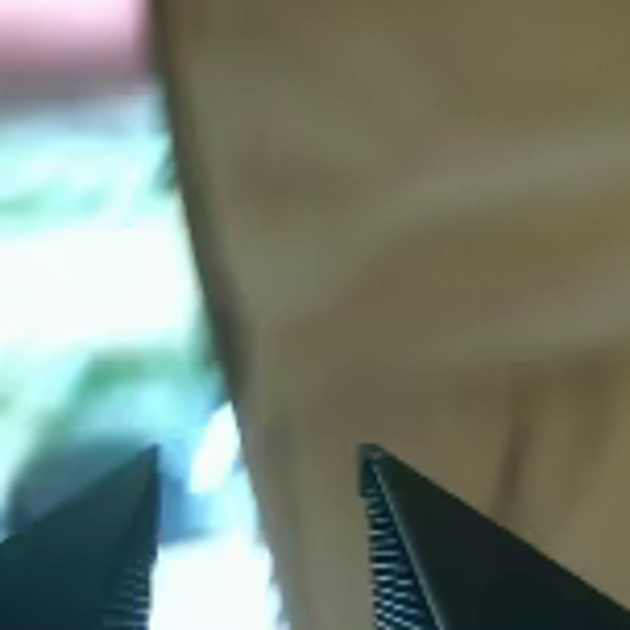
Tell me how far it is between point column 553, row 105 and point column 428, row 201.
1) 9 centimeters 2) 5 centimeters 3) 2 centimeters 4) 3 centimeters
2) 5 centimeters
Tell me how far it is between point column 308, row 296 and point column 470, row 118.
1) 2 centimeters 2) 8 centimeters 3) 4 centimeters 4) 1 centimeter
2) 8 centimeters
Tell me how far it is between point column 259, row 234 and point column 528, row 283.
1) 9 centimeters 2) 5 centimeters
1) 9 centimeters
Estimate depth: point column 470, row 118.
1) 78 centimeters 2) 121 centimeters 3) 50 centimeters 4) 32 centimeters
4) 32 centimeters
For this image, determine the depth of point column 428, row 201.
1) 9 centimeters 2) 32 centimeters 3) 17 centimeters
2) 32 centimeters
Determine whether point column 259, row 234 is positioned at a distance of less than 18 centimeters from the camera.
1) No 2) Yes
1) No
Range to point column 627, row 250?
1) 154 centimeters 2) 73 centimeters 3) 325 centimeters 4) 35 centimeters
4) 35 centimeters
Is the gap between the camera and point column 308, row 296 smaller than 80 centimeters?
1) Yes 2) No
1) Yes
